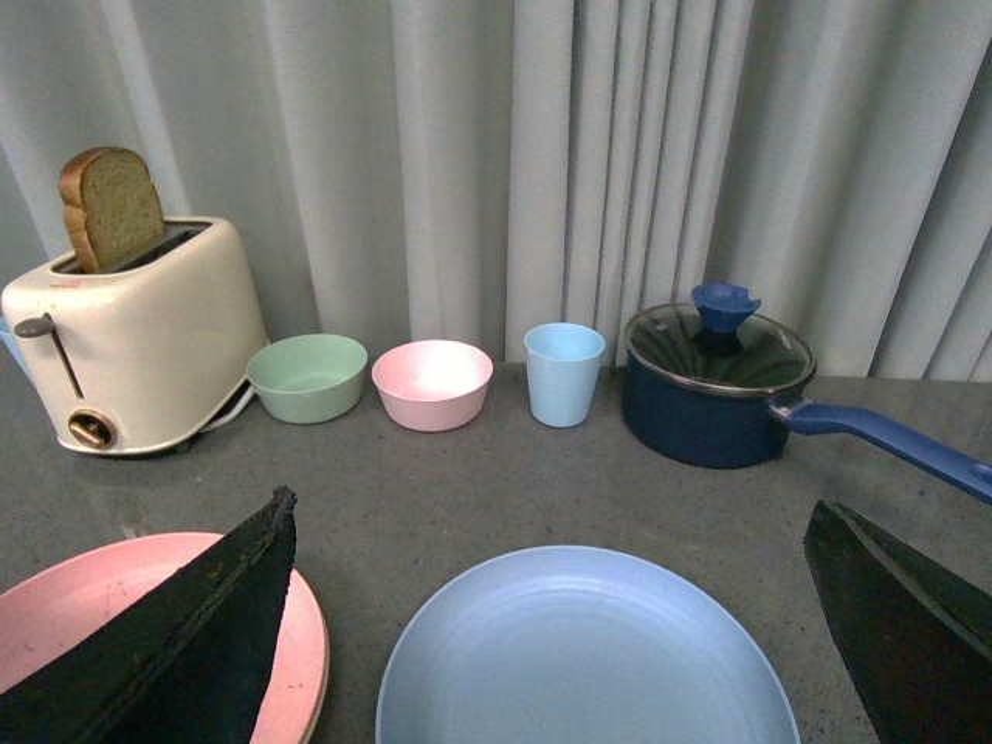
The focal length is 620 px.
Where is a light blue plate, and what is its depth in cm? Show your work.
Location: (563, 644)
Opposite edges: (397, 644), (757, 644)
Span in pixels = 757 − 397 = 360 px
Real span ≈ 20.9 cm
Depth = focal length × real span ÷ span in pixels = 620 × 20.9 ÷ 360 = 36.0 cm
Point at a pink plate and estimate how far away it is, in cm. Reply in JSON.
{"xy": [64, 603], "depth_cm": 38.8}
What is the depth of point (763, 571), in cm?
44.2
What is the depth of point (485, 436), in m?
0.580
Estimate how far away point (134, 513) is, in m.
0.492
